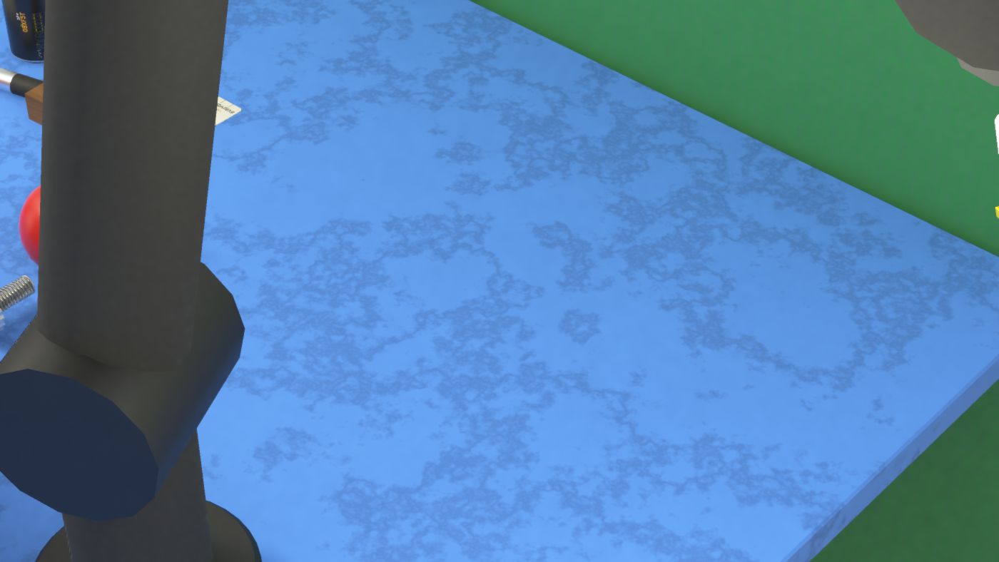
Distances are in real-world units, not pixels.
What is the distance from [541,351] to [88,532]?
399 millimetres

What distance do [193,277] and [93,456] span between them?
11.0cm

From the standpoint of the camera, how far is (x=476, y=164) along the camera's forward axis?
58.00 inches

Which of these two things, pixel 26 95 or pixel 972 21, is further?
pixel 26 95

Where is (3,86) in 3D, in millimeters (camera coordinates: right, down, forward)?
(-423, -166, 1534)

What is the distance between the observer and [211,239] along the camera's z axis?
1.391m

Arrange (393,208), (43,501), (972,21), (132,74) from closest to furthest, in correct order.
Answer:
(972,21), (132,74), (43,501), (393,208)

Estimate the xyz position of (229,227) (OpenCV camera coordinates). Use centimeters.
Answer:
(-21.1, -4.1, 140.2)

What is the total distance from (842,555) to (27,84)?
33.80 inches

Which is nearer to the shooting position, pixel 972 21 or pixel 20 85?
pixel 972 21

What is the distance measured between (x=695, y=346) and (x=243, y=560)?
0.385 m

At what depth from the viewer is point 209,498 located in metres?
1.178

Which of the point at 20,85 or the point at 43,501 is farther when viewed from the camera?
the point at 20,85

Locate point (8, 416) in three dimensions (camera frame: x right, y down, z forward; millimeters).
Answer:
(-255, 70, 936)

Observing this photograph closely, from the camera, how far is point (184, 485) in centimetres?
100.8

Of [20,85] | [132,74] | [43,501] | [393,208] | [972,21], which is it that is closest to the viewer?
[972,21]

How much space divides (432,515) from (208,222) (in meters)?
0.361

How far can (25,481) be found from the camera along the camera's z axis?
3.169ft

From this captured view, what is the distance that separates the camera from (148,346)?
917 mm

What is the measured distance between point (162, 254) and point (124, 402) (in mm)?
85

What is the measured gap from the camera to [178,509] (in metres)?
1.011

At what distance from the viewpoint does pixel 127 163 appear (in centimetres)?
83.0

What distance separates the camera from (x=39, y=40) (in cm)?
156.1
